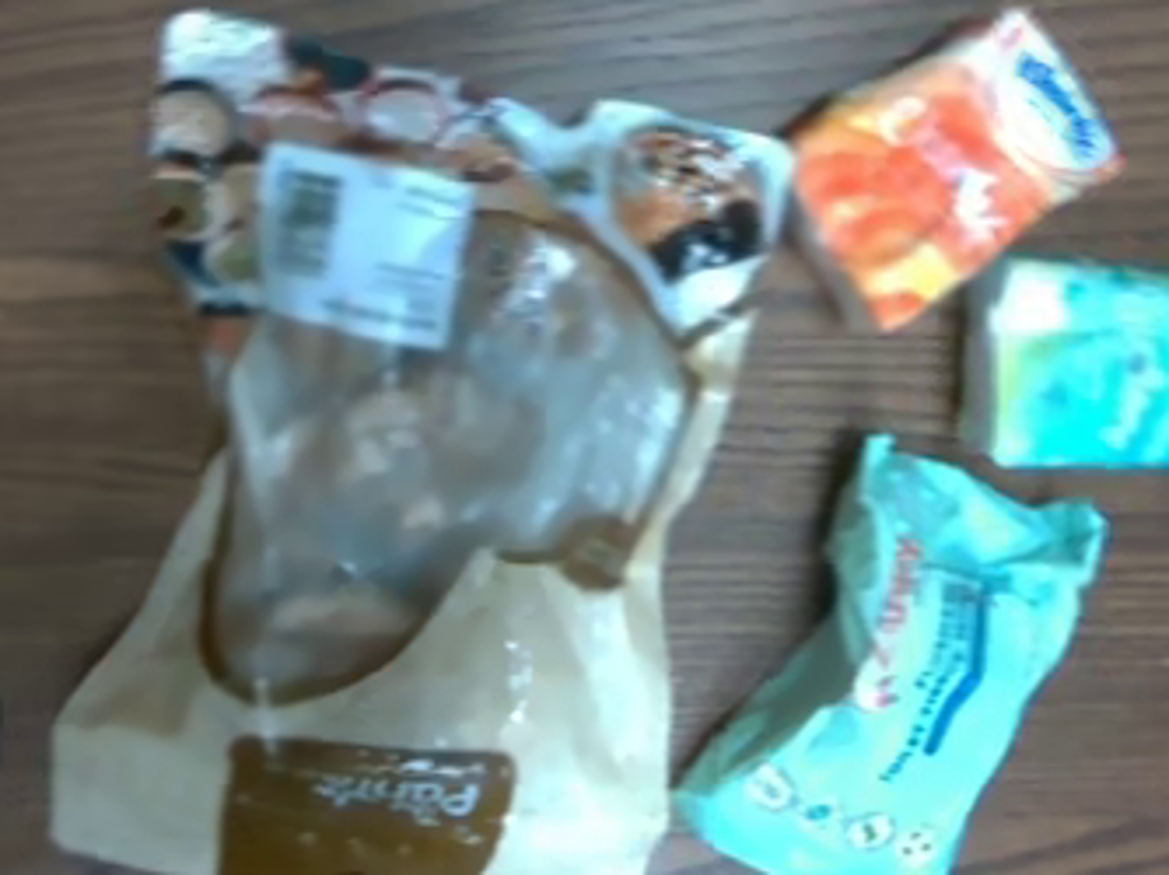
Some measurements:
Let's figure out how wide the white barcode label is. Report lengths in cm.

roughly 4.6 cm

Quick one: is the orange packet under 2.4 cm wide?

nope

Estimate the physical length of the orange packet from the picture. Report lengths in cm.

roughly 7.8 cm

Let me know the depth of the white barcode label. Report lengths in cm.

roughly 25.7 cm

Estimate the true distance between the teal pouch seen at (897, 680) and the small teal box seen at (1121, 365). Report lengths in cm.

roughly 9.5 cm

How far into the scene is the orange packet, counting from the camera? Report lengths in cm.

roughly 27.3 cm

